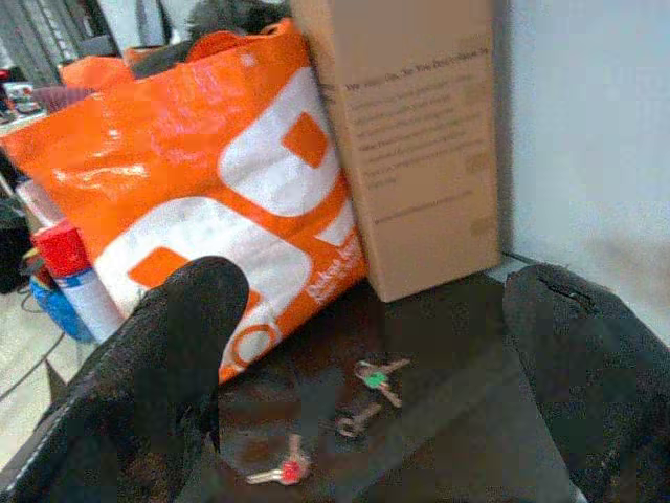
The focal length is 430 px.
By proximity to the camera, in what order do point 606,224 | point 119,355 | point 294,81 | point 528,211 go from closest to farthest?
point 119,355 < point 294,81 < point 606,224 < point 528,211

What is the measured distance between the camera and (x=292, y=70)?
1.439 ft

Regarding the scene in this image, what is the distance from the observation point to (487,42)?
442 mm

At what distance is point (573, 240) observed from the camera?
1.761 ft

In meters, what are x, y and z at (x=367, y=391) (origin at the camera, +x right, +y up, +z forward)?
(0.031, -0.149, 0.451)

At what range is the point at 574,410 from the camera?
0.074 metres

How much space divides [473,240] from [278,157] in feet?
0.895

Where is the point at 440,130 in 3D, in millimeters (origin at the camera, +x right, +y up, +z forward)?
(112, 132, 469)

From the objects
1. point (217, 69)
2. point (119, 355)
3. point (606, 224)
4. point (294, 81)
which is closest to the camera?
point (119, 355)

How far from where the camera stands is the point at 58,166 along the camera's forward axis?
0.397m

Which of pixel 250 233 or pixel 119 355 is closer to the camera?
pixel 119 355

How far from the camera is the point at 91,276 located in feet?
1.712

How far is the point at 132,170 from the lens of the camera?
395 millimetres

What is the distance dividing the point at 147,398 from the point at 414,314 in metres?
0.493

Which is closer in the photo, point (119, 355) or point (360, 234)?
point (119, 355)

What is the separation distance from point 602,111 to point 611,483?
0.476m

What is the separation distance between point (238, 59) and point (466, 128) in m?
0.254

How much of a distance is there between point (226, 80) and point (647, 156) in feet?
1.375

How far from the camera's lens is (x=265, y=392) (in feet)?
1.584

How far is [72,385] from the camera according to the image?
5.9 cm

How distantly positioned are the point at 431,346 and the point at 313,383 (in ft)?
0.460

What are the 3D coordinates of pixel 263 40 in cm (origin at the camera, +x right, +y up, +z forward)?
(-7.3, 20.2, 41.0)

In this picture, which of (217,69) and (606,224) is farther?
(606,224)
